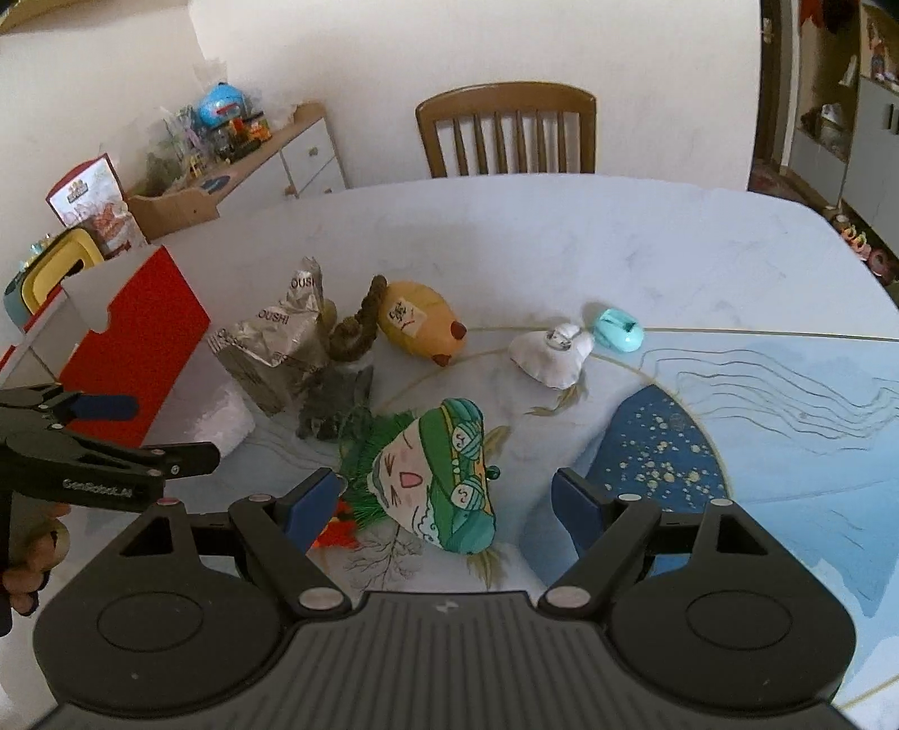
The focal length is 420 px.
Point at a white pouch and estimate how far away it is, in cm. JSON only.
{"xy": [554, 357], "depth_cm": 26.0}
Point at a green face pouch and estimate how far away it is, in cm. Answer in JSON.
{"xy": [444, 483], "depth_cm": 19.9}
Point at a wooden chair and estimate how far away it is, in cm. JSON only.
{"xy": [506, 135], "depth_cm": 96.5}
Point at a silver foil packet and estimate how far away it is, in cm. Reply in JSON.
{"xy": [276, 343], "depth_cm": 25.4}
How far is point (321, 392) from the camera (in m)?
0.288
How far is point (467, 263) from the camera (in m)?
0.386
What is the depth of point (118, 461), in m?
0.146
